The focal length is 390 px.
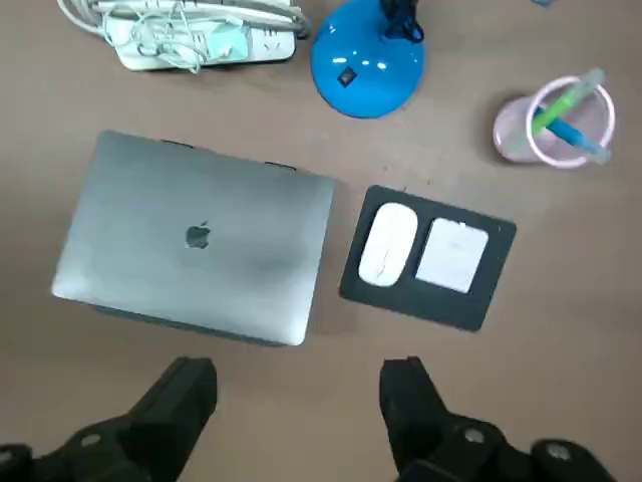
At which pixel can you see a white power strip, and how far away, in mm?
[191,36], 409 mm

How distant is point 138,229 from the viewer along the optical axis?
1.534 feet

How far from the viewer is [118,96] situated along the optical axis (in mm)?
494

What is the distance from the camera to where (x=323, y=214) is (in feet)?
1.59

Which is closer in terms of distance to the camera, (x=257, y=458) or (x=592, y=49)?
(x=592, y=49)

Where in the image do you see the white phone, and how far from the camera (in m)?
(451, 256), 0.524 m

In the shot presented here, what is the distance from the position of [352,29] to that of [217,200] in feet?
0.85

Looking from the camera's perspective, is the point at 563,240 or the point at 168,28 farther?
the point at 563,240

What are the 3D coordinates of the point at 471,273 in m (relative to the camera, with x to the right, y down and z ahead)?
(0.201, 0.039, 0.528)

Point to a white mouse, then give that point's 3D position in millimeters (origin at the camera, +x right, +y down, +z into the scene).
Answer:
(387,244), at (82, -1, 499)

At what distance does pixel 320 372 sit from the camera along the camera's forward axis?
56.6 centimetres

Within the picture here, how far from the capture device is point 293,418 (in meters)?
0.58

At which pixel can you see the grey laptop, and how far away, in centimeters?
[196,251], 46.8 centimeters

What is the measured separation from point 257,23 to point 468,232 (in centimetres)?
36.0

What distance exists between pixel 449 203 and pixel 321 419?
1.201 feet

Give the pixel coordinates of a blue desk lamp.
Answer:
(366, 55)

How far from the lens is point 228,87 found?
0.49 metres

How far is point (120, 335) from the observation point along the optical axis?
22.22 inches

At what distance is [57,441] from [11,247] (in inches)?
12.12

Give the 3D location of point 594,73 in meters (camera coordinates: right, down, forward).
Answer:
(0.262, -0.166, 0.373)

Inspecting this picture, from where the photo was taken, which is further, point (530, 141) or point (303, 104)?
point (303, 104)

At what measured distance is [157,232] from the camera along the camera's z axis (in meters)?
0.47
